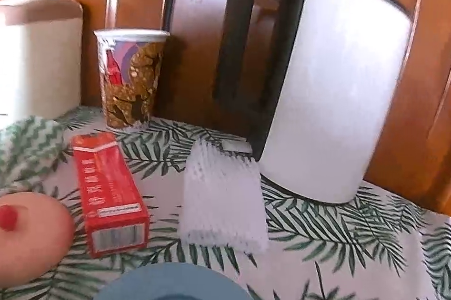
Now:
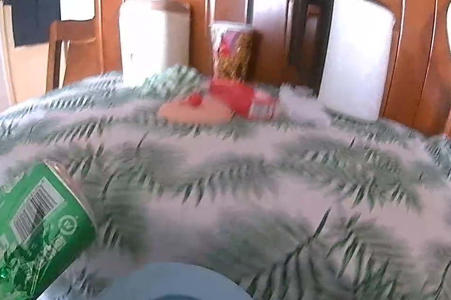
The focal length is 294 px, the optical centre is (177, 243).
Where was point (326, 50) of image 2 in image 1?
[285, 75]
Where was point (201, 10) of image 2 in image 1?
[100, 9]
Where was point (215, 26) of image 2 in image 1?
[101, 38]
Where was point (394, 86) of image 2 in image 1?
[387, 130]
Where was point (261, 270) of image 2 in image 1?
out of view
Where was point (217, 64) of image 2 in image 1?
[105, 95]
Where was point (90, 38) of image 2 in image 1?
hidden
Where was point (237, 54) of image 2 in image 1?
[134, 80]
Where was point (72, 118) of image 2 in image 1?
out of view
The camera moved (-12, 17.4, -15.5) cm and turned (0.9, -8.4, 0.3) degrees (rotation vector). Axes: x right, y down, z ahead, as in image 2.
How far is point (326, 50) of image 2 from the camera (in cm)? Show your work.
Match in image 1: (285, 75)
Lens distortion: too large to triangulate
Estimated depth ≈ 37.0 cm
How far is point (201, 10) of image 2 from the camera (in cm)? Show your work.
Match in image 1: (100, 9)
Lens distortion: too large to triangulate
Estimated depth ≈ 49.3 cm
